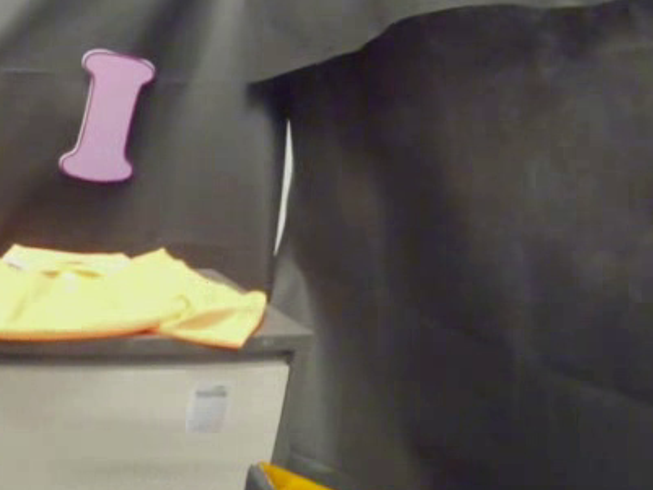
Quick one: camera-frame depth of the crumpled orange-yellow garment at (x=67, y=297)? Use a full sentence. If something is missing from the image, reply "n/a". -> Relative to the camera, the crumpled orange-yellow garment at (x=67, y=297) sits at a depth of 0.418 metres.
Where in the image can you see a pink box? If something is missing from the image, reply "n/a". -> n/a
